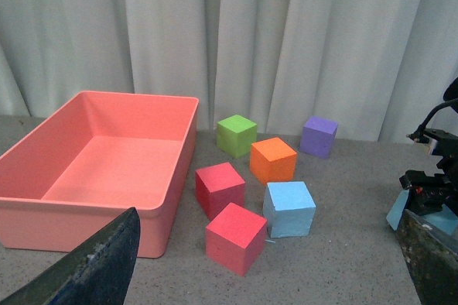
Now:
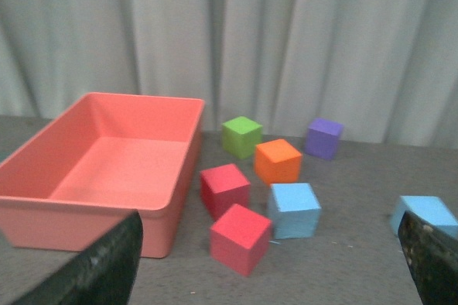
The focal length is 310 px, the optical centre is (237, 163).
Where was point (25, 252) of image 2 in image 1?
[17, 253]
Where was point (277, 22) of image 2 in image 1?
[272, 20]
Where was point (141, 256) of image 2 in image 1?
[137, 255]
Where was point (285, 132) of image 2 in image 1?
[280, 131]
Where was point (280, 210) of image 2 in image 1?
[275, 209]
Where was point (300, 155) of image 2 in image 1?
[295, 153]
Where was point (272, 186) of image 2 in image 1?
[268, 184]
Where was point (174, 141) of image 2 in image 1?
[169, 140]
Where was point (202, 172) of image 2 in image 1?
[197, 171]
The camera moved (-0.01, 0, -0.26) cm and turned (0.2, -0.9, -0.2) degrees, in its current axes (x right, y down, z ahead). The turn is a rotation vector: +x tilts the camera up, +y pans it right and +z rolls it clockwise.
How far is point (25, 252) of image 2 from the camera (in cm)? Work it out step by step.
In image 1: (17, 253)
Lens distortion: small
With the camera's turn undone = (17, 253) rotated by (-0.2, 0.9, 0.2) degrees = (24, 252)
Shift in x = 24 − 25 = -1 px, too small to triangulate
Estimated depth ≈ 42.2 cm
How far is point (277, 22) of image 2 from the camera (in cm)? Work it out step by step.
In image 1: (272, 20)
Lens distortion: small
With the camera's turn undone = (272, 20) rotated by (-0.2, 0.9, 0.2) degrees = (277, 21)
Shift in y = 21 − 22 = -1 px, too small to triangulate
Estimated depth ≈ 62.0 cm
